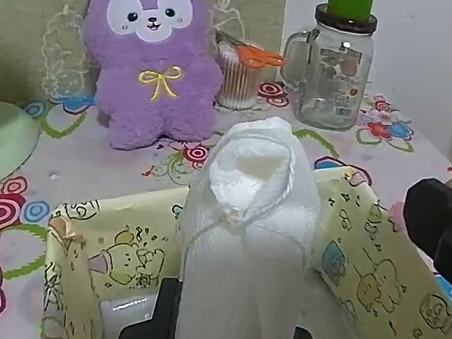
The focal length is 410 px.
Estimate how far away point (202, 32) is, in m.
0.418
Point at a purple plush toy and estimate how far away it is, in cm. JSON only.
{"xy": [148, 20], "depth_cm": 38.8}
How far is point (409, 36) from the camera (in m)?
0.571
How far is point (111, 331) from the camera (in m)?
0.256
